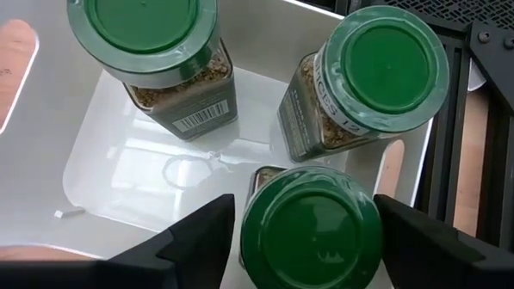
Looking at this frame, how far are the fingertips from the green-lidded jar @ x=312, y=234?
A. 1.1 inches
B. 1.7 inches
A.

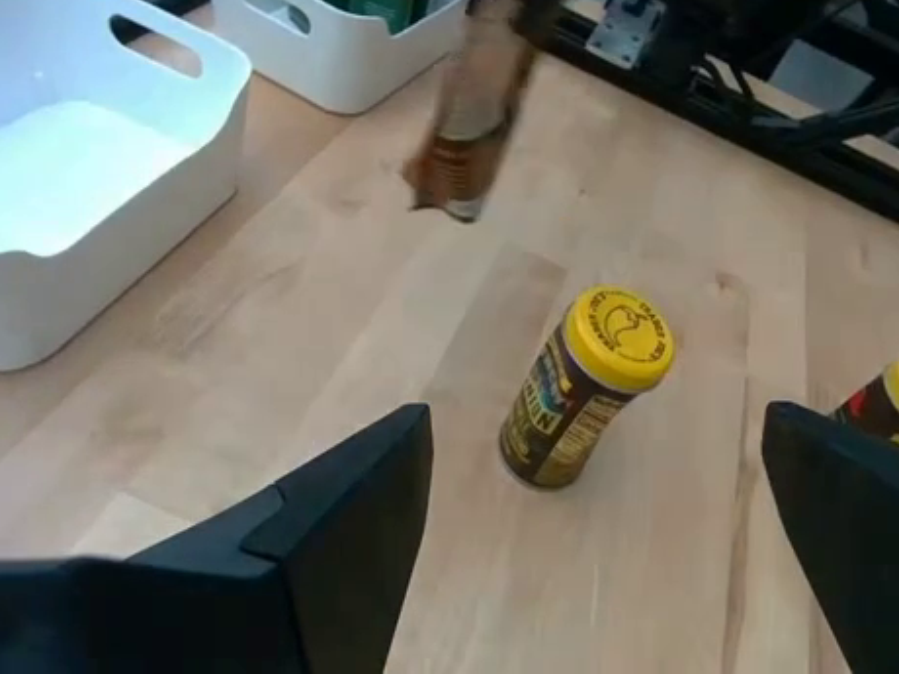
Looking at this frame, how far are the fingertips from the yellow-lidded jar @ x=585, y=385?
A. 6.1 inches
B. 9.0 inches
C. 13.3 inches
A.

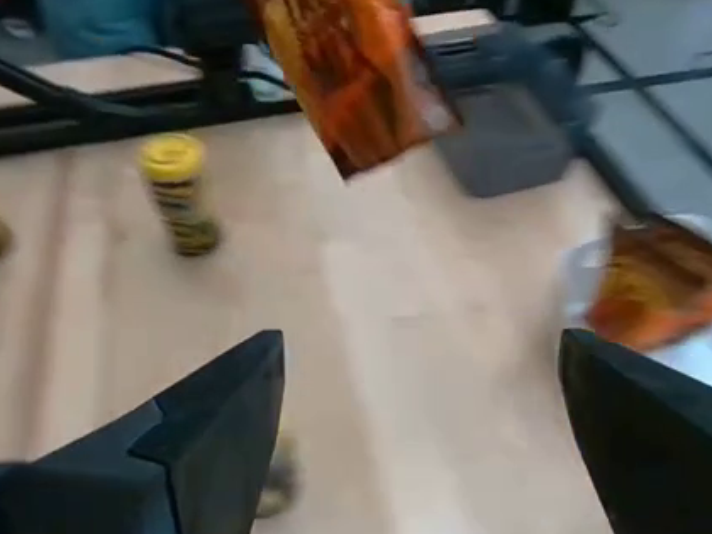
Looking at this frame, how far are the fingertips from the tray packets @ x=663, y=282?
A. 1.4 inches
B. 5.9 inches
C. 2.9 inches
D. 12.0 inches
D.

